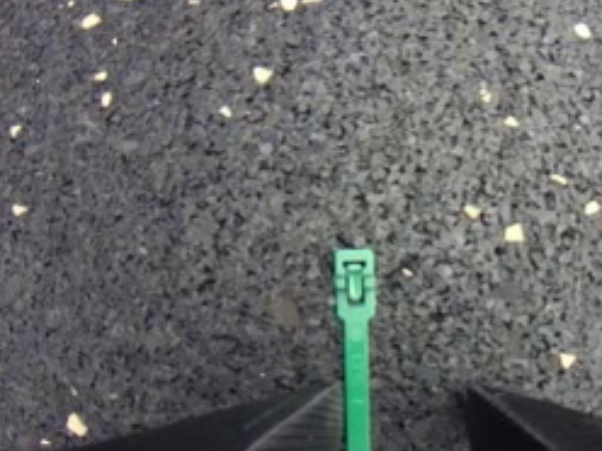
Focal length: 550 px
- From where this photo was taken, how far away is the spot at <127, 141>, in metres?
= 0.132
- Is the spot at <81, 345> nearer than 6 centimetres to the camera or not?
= no
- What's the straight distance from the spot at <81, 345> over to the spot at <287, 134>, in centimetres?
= 7.0
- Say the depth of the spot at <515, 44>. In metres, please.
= 0.125
